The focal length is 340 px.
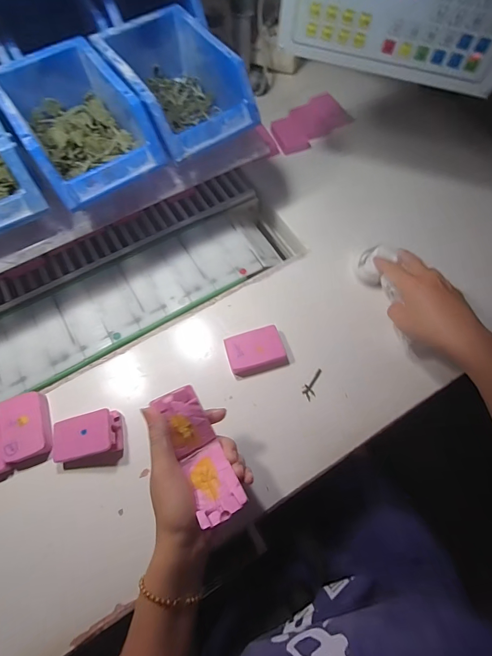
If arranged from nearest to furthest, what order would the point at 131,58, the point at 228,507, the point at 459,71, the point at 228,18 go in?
the point at 228,507
the point at 459,71
the point at 131,58
the point at 228,18

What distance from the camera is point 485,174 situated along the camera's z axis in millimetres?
567

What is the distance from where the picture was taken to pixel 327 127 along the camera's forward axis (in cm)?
59.3

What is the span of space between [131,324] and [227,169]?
23.5cm

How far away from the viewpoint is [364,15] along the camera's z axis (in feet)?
1.172

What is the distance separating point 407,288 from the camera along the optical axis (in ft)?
1.281

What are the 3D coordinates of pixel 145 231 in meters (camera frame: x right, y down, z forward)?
(-0.151, -0.146, 0.514)

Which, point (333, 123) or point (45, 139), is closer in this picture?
point (45, 139)

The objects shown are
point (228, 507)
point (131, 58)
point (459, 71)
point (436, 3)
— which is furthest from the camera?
point (131, 58)

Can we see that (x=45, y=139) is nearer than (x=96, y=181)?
No

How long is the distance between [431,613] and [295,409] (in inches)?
8.27

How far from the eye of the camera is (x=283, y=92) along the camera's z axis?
0.635m

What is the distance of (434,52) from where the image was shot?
36.5 centimetres

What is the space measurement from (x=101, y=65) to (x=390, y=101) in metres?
0.470

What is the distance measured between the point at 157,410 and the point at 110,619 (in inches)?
8.44

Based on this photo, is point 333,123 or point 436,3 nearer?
point 436,3

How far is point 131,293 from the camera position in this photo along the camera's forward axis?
1.526ft

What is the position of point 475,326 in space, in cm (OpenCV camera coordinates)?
(23.5, -0.1, 34.9)

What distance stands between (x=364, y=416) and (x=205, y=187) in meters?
0.413

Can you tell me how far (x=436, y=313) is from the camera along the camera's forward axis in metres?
0.366

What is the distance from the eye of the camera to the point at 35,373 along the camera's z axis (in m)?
0.417

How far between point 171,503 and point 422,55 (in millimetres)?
521

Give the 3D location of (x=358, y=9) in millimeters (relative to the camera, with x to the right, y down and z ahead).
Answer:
(117, -332, 355)
